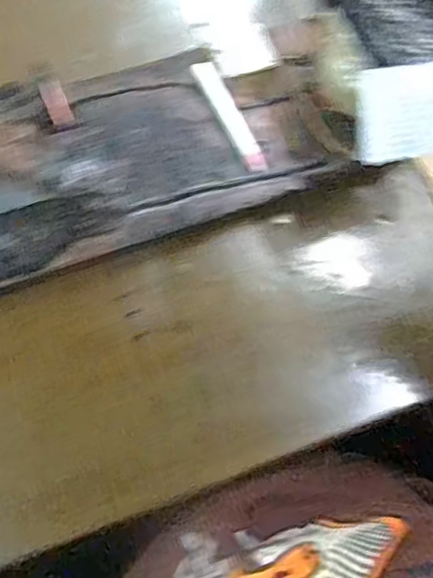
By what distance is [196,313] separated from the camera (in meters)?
0.442

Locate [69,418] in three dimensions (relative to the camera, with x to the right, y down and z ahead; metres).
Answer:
(-0.105, 0.088, 0.413)

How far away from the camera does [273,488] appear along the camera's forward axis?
442mm

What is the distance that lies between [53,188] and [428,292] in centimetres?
29.6

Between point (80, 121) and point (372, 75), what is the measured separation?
0.212 metres

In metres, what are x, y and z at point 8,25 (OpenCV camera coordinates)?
(-0.196, -0.248, 0.487)

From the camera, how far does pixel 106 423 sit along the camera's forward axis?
16.35 inches

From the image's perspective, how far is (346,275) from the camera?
18.30 inches

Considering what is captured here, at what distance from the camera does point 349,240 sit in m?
0.470

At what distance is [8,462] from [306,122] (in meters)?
0.331

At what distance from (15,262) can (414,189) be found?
1.070 ft

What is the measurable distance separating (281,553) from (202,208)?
22.8 centimetres

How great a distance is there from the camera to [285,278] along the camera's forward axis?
0.458 m

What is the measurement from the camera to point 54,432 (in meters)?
0.409

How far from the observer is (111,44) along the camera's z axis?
0.512 meters

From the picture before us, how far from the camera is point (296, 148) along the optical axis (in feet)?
1.476

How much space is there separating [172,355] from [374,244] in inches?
7.15

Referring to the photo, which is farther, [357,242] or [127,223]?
[357,242]

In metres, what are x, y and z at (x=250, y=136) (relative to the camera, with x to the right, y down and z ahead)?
(0.026, -0.120, 0.440)

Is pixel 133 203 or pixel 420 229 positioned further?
pixel 420 229
